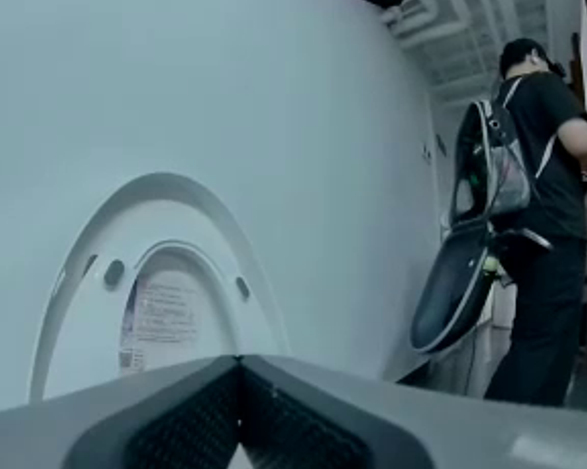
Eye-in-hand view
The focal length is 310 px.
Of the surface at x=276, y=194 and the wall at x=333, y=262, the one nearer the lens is the surface at x=276, y=194.
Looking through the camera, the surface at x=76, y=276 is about 31.1 cm away.
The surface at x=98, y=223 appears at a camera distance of 36.8 cm.
